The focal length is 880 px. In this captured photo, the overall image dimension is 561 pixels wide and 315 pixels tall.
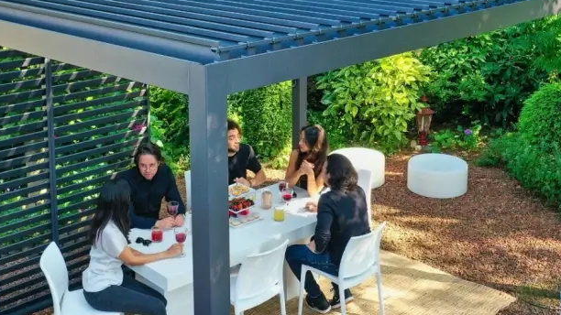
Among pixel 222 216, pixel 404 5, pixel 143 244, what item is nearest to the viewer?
pixel 222 216

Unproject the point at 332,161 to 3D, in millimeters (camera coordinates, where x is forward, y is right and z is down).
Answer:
(6333, 373, 30)

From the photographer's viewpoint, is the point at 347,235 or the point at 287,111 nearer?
the point at 347,235

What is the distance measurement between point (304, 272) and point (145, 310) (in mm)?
1318

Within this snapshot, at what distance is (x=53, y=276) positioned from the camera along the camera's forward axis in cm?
575

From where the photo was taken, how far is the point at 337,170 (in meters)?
6.30

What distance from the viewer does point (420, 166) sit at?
31.6 feet

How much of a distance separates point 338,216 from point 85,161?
6.83ft

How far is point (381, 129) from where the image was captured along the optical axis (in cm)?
1111

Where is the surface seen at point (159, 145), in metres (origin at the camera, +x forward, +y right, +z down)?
(9.78, -1.34, -0.14)

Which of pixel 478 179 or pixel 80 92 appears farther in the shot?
pixel 478 179

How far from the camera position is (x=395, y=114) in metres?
11.1

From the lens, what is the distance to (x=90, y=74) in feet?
22.5

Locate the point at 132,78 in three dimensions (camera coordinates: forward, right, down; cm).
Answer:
(390, -65, -35)

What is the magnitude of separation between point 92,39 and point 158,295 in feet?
7.79

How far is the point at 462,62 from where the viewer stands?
1227 cm

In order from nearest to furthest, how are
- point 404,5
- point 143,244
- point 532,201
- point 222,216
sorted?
point 222,216 < point 404,5 < point 143,244 < point 532,201

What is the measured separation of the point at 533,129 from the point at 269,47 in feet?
20.7

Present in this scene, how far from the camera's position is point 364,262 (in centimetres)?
647

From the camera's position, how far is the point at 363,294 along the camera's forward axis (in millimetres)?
7150

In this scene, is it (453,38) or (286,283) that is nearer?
(453,38)

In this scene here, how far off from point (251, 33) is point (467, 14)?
70.0 inches

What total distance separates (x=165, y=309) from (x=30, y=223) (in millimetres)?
1468
